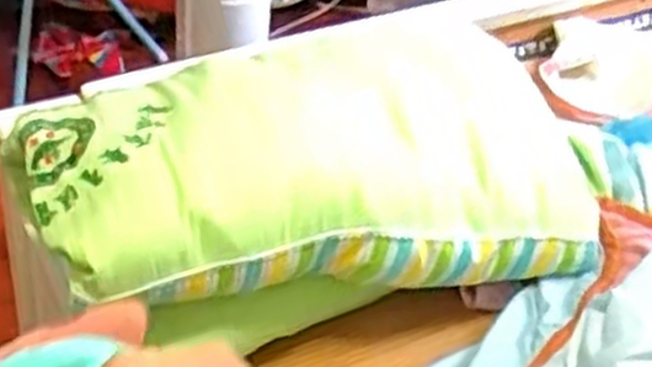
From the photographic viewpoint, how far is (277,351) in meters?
0.875

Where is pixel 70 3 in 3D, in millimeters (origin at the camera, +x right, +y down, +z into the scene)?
(-482, -340, 1845)

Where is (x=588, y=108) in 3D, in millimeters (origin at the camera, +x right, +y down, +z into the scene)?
(324, -92, 1223)

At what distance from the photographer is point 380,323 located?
0.910 m

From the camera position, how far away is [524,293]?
0.925 m

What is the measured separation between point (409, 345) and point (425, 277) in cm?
9.0

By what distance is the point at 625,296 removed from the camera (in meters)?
0.852

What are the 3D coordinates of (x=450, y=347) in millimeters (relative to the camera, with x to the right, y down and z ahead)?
(114, 150, 899)

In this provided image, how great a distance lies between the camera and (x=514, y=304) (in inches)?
36.19

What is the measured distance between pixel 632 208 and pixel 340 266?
323 millimetres

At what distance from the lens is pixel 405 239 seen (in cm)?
82.6

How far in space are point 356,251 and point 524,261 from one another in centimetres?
17.6

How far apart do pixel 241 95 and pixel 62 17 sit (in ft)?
3.673

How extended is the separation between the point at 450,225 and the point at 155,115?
0.275m

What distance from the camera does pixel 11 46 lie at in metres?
1.738

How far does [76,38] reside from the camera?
6.008ft

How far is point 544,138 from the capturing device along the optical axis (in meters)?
1.011

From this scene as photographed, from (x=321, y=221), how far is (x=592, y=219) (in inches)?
11.67
